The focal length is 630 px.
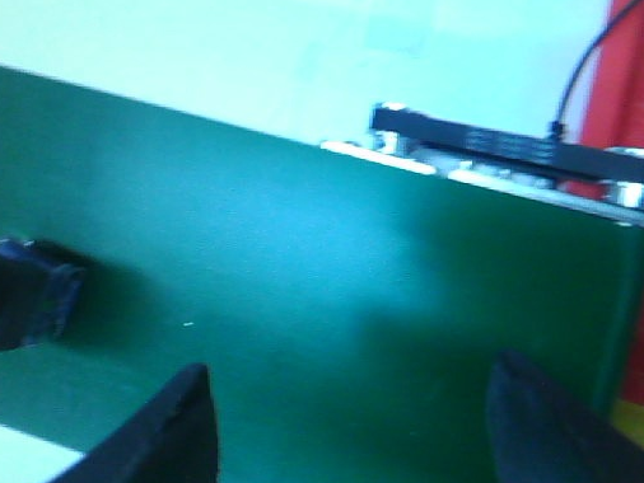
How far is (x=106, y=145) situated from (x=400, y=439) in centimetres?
16.4

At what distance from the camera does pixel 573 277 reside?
0.734 feet

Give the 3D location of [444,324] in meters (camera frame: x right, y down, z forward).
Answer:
(0.046, 0.031, 0.233)

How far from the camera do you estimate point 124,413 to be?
257 millimetres

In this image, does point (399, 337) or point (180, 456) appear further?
point (399, 337)

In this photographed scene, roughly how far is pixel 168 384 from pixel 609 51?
236 millimetres

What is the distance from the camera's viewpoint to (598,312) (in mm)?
222

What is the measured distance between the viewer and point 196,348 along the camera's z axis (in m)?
0.251

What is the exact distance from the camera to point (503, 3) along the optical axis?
11.65 inches

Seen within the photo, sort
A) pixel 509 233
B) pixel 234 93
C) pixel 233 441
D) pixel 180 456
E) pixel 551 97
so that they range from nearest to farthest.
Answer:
pixel 180 456
pixel 509 233
pixel 233 441
pixel 551 97
pixel 234 93

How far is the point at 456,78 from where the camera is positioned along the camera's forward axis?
29.9 centimetres

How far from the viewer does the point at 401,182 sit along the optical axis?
235 millimetres

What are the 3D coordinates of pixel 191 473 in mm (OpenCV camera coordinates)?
(-20, 36, 98)

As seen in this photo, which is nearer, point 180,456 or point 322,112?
point 180,456

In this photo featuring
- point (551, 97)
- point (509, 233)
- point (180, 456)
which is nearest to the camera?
point (180, 456)

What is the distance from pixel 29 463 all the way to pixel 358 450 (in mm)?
203

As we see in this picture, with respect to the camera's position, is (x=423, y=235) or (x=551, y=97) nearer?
(x=423, y=235)

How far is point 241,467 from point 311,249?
89 millimetres

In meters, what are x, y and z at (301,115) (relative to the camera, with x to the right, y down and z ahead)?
(-0.010, -0.063, 0.314)

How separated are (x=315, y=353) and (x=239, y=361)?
1.19 inches

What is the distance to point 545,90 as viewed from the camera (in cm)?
29.2

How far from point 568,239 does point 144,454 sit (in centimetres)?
18.2

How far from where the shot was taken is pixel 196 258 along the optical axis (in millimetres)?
250
